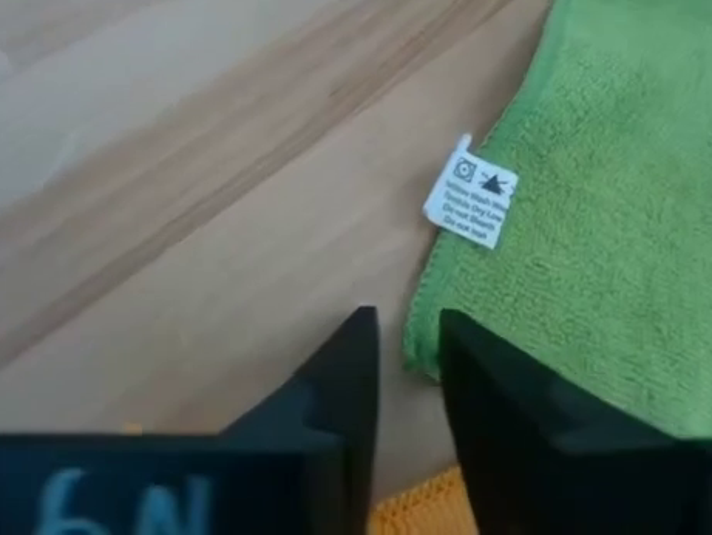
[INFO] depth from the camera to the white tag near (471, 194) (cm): 12.5
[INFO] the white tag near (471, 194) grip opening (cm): 2.0
